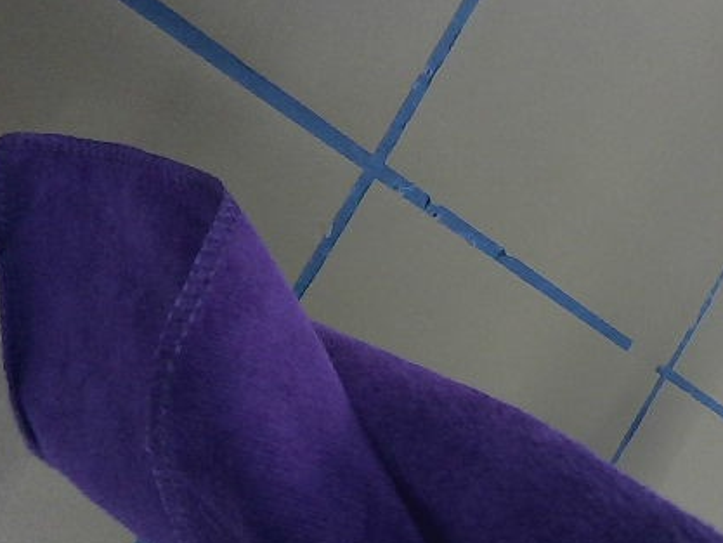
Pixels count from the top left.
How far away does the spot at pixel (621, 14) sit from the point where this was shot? 51.9 cm.
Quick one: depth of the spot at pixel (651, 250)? 63.0 cm.
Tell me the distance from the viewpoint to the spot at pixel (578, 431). 66.1 cm.
